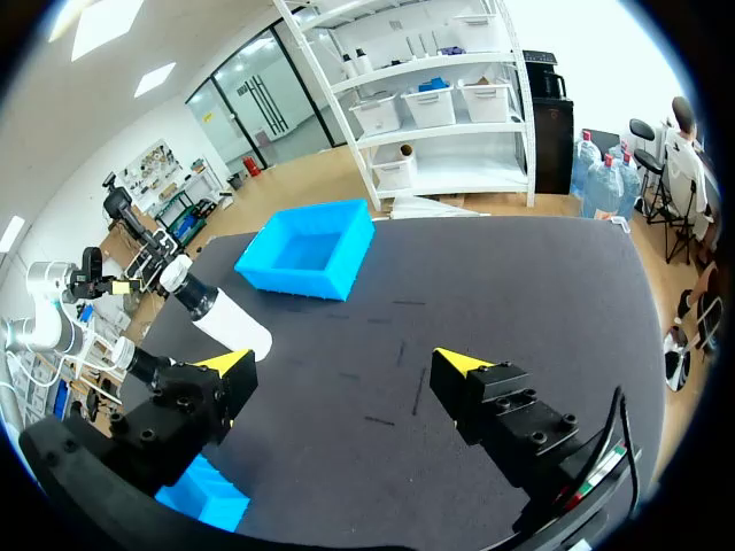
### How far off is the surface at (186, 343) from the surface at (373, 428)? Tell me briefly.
The distance of the surface at (373, 428) from the surface at (186, 343) is about 478 mm.

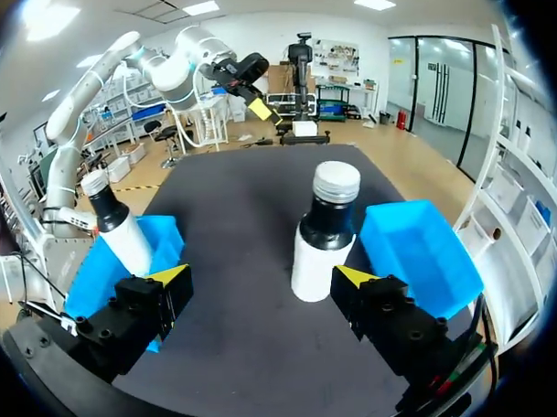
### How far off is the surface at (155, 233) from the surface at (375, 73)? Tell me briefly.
The distance of the surface at (375, 73) from the surface at (155, 233) is about 5055 mm.

